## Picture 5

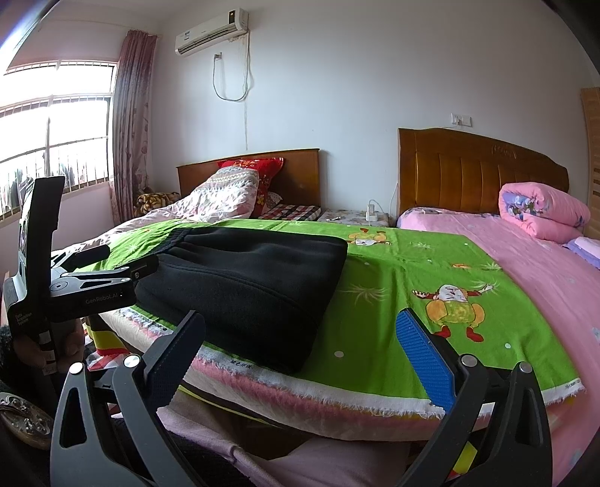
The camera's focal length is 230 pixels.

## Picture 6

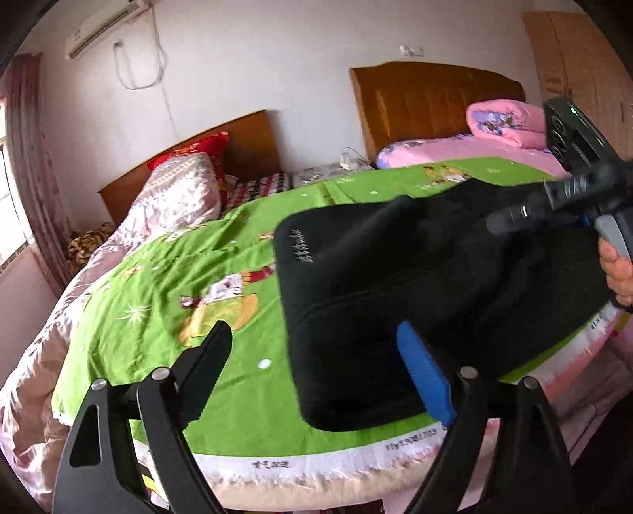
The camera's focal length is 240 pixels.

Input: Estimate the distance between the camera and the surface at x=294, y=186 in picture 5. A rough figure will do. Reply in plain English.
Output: The surface at x=294, y=186 in picture 5 appears at a camera distance of 1.8 m.
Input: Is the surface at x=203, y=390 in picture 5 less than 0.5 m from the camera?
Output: Yes.
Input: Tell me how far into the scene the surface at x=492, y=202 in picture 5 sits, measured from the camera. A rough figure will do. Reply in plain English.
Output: The camera sees the surface at x=492, y=202 in picture 5 at a depth of 1.2 m.
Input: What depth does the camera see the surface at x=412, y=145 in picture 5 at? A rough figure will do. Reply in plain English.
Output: The surface at x=412, y=145 in picture 5 lies at roughly 1.4 m from the camera.
